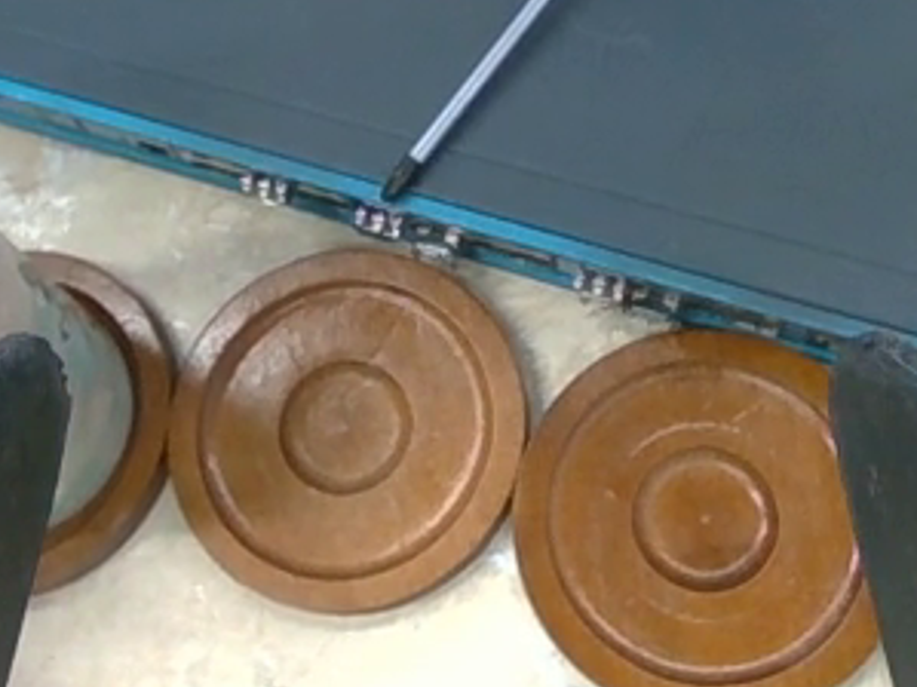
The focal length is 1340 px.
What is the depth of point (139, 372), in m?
0.416
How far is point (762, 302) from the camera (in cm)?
35.8
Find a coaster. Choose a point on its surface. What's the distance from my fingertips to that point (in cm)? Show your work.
Where the fingertips would meet: pixel (445, 357), depth ≈ 15.0 cm
Coaster: pixel (351, 412), depth ≈ 40.2 cm
Ahead = object depth − fingertip depth = 40.2 − 15.0 = 25.2 cm
Right of the fingertips ≈ -3.1 cm
Down from the fingertips ≈ 4.2 cm
Total distance = √(ahead² + right² + down²) = √(25.2² + (-3.1)² + 4.2²) = 25.7 cm
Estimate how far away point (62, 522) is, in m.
0.399
